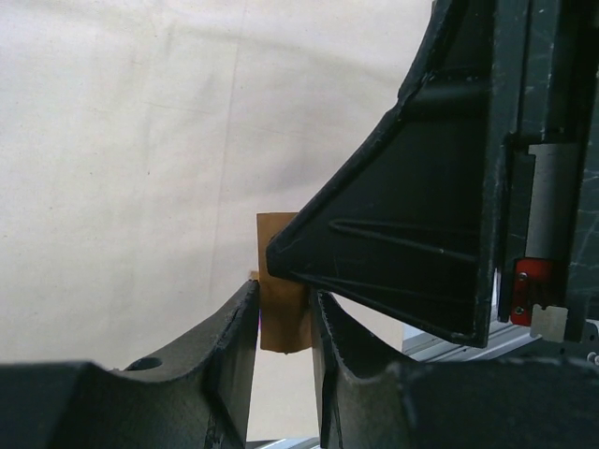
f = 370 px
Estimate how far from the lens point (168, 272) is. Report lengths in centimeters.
~25.3 cm

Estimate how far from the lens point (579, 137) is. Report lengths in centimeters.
~7.9 cm

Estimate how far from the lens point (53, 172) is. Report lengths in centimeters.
~23.0 cm

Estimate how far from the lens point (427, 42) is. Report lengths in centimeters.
~8.5 cm

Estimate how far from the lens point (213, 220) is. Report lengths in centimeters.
~26.0 cm

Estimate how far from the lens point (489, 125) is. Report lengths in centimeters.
~7.9 cm

